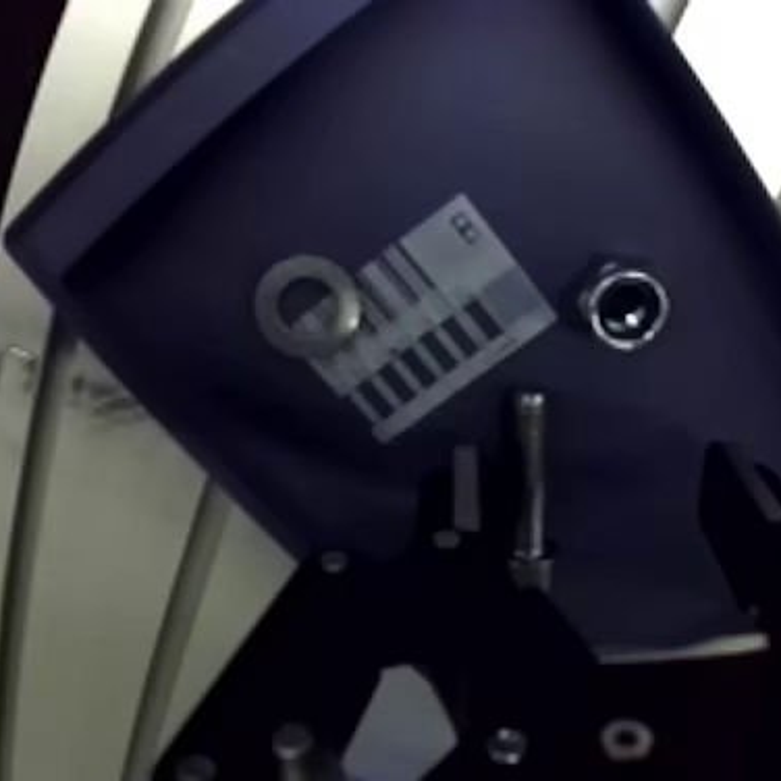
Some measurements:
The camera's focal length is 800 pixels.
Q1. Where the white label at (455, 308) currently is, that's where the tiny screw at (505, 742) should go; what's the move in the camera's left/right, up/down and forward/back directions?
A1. 0.006 metres left, 0.062 metres up, 0.085 metres forward

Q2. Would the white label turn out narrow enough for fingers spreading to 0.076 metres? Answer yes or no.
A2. yes

